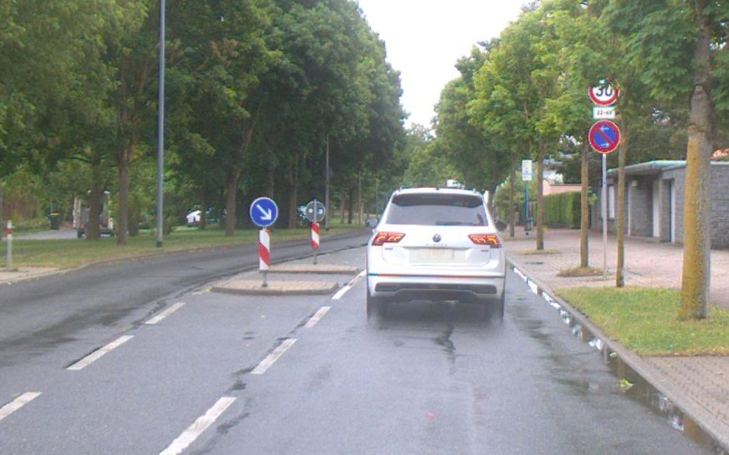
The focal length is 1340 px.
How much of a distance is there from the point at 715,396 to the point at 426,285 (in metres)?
6.39

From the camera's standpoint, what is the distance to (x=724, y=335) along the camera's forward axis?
1362 cm

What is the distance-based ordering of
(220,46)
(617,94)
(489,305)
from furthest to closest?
(220,46) > (617,94) > (489,305)

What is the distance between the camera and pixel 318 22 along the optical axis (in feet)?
162

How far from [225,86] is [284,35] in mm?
7414

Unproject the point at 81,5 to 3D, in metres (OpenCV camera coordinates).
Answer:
(-6.18, -4.64, 29.53)

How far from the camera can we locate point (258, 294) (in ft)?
67.9

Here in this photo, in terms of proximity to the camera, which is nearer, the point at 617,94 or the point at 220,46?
the point at 617,94

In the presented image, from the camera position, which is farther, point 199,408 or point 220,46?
point 220,46

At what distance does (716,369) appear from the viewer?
1179cm

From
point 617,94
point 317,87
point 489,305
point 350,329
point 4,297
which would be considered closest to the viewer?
point 350,329

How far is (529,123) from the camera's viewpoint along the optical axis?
39.9m

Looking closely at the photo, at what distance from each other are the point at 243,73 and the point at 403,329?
93.6ft

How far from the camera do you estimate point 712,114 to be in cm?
1486

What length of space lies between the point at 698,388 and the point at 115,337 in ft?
21.3

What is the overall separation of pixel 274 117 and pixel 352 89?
355 centimetres

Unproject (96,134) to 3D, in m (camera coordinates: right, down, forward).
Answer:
(-8.34, -2.75, 42.00)

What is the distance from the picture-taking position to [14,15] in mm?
28250

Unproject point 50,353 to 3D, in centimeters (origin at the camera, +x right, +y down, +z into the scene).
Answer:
(-296, 113, 1283)

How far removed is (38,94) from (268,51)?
35.5 ft

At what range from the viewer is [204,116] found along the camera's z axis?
50982mm

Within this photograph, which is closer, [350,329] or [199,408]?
[199,408]

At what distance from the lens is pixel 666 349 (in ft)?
43.4
